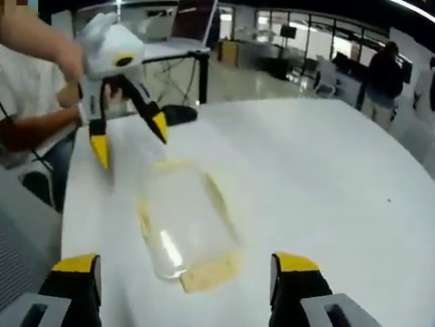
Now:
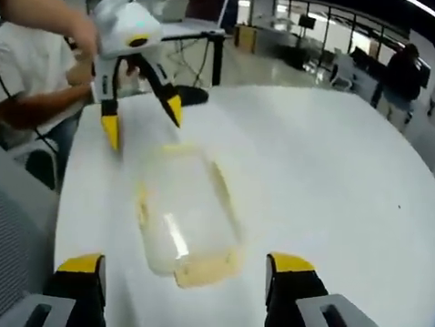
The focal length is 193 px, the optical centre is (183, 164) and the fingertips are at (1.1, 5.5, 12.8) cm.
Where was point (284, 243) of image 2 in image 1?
[283, 246]
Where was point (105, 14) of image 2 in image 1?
[93, 34]
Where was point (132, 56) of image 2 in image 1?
[116, 77]
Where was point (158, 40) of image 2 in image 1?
[140, 62]
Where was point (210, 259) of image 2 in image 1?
[212, 263]
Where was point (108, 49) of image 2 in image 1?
[95, 69]
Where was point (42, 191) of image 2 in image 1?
[43, 209]
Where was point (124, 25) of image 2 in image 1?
[110, 44]
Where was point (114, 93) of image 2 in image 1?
[102, 113]
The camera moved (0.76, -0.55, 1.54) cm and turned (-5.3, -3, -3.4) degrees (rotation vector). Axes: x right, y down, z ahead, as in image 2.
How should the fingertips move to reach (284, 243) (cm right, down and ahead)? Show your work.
In image 1: (283, 246)
Lens distortion: too large to triangulate
Estimated depth ≈ 19.1 cm
Right of the camera ≈ 11.8 cm
Down from the camera ≈ 9.2 cm
From the fingertips = (right, down, depth) − fingertips = (11.8, 9.2, 19.1) − (1.1, 5.5, 12.8) = (10.7, 3.7, 6.3) cm
If I closed now, would that point be between the fingertips? no
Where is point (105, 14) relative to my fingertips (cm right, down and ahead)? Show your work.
In image 1: (93, 34)
Lens distortion: too large to triangulate
Estimated depth ≈ 15.0 cm
Right of the camera ≈ -8.6 cm
Down from the camera ≈ -16.5 cm
From the fingertips = (right, down, depth) − fingertips = (-8.6, -16.5, 15.0) − (1.1, 5.5, 12.8) = (-9.7, -22.0, 2.2) cm
If I closed now, would that point be between the fingertips? no
